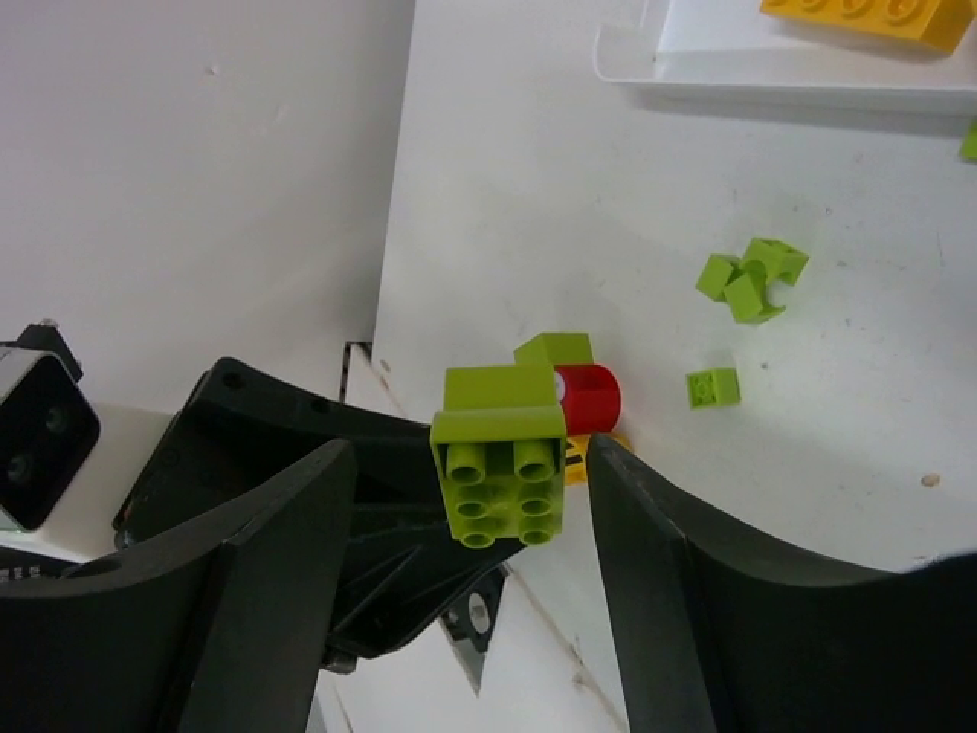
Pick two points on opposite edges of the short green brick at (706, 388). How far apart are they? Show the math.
Actual span: about 2.0 cm
Endpoints: (689, 391), (737, 385)
Span in pixels = sqrt((737 - 689)^2 + (391 - 385)^2) = 48 px
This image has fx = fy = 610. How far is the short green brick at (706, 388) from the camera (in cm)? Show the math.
Distance from the camera = focal length * actual span / span in pixels = 610 * 2.0 / 48 = 25.4 cm
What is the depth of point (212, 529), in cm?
9.0
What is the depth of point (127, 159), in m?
0.557
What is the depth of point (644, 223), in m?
0.301
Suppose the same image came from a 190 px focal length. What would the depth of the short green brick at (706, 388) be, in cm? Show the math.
Distance from the camera = focal length * actual span / span in pixels = 190 * 2.0 / 48 = 7.9 cm
